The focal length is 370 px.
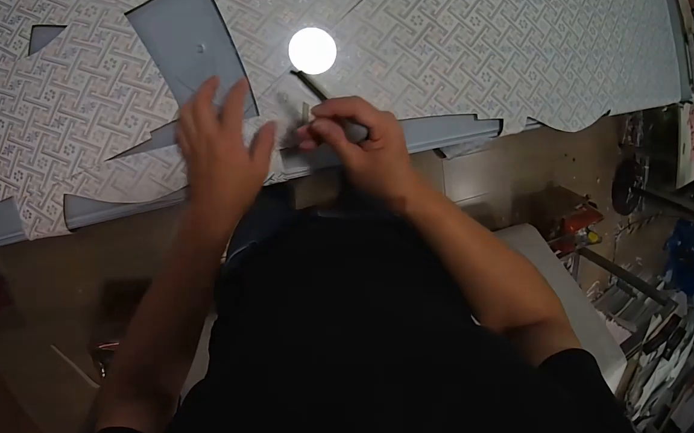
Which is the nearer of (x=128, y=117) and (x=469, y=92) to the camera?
(x=128, y=117)

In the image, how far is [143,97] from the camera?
0.403 m

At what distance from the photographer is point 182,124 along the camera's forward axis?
38.1cm

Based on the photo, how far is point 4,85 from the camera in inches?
13.13

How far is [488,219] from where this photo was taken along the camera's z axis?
156.5cm

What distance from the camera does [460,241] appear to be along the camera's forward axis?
1.274ft

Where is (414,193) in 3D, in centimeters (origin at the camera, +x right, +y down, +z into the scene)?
(7.1, -2.3, 38.6)

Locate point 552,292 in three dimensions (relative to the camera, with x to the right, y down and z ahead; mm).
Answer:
(240, 86, 372)

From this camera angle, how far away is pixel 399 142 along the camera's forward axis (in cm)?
37.1

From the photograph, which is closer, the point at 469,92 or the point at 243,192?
the point at 243,192

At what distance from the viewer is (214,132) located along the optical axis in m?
0.375

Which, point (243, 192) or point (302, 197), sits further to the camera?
point (302, 197)

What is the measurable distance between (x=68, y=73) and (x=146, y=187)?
0.199 m

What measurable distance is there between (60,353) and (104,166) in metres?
1.436

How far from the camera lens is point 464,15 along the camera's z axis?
0.480 metres

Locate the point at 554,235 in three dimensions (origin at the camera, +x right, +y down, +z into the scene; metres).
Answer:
(0.930, 0.089, 1.456)

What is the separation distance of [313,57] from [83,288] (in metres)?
1.502

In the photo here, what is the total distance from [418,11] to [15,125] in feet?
1.983

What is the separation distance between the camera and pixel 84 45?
359mm

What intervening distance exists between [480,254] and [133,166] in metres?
0.439

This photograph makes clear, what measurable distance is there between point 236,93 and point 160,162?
0.487 feet
